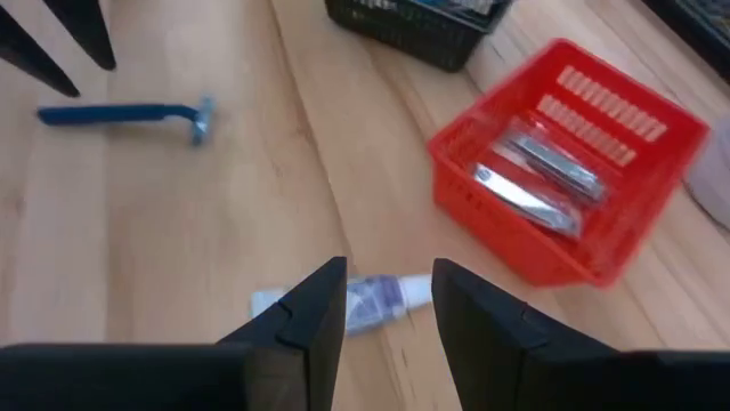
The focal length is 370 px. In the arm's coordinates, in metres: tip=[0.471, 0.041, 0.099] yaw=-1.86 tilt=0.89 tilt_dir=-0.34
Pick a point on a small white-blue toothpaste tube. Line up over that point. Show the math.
Small white-blue toothpaste tube: at (356, 303)
Where the gripper would land: (369, 339)
Offset right in the image ≈ -0.008 m
Offset up in the image ≈ 0.015 m
Image right, in the arm's axes = (cos(yaw), sin(yaw)) = (cos(-1.86), sin(-1.86)) = (-0.285, -0.958)
Image up, in the arm's axes = (-sin(yaw), cos(yaw)) = (0.958, -0.285)
Move = offset right × image right + offset up × image up = -0.008 × (-0.285, -0.958) + 0.015 × (0.958, -0.285) = (0.017, 0.003) m
Target = tip + move = (0.471, 0.041) + (0.017, 0.003) = (0.488, 0.044) m
Distance to move = √(0.017² + 0.003²) = 0.017 m
Lined up before the move (within 0.02 m)? 0.017 < 0.02, so yes
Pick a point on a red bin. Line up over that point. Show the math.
Red bin: at (560, 182)
Where the gripper would land: (369, 339)
Offset right in the image ≈ 0.135 m
Offset up in the image ≈ 0.106 m
Image right, in the arm's axes = (cos(yaw), sin(yaw)) = (cos(-1.86), sin(-1.86)) = (-0.285, -0.958)
Image up, in the arm's axes = (-sin(yaw), cos(yaw)) = (0.958, -0.285)
Move = offset right × image right + offset up × image up = 0.135 × (-0.285, -0.958) + 0.106 × (0.958, -0.285) = (0.063, -0.160) m
Target = tip + move = (0.471, 0.041) + (0.063, -0.160) = (0.534, -0.119) m
Distance to move = √(0.063² + (-0.160)²) = 0.172 m
Lined up before the move (within 0.02 m)? 0.172 ≥ 0.02, so no
